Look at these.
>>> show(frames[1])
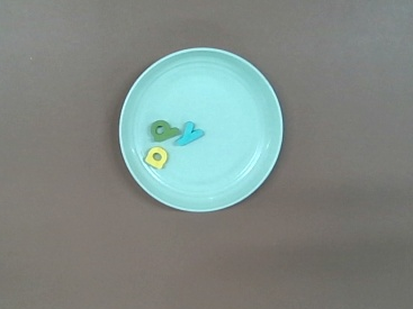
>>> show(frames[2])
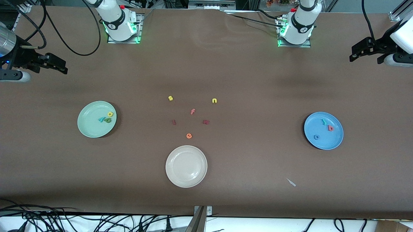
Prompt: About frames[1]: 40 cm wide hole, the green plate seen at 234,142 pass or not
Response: yep

